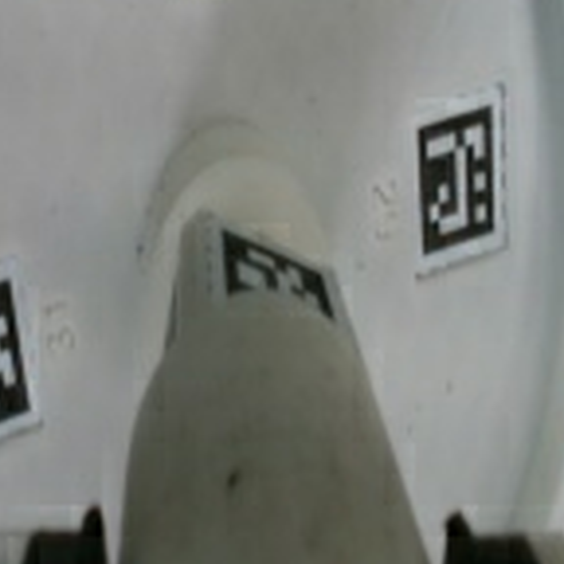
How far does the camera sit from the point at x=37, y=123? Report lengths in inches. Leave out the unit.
5.5
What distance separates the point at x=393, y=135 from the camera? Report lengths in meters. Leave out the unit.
0.160
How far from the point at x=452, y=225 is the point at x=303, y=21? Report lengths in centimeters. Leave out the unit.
5.1
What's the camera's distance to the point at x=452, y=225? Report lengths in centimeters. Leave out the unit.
16.7
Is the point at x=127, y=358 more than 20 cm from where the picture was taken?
no
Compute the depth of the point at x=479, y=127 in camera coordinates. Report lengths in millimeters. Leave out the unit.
164
